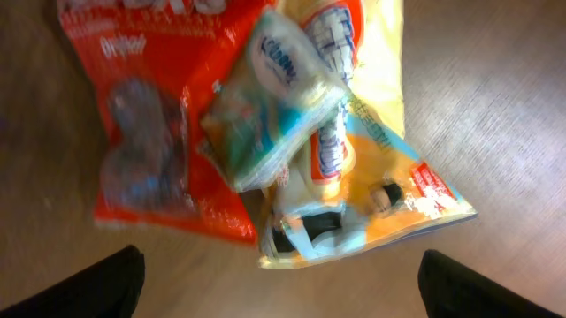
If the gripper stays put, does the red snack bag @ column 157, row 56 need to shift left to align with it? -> No.
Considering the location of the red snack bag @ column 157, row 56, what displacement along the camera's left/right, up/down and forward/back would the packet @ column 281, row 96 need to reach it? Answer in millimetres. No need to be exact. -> 51 millimetres to the left, 18 millimetres up, 4 millimetres forward.
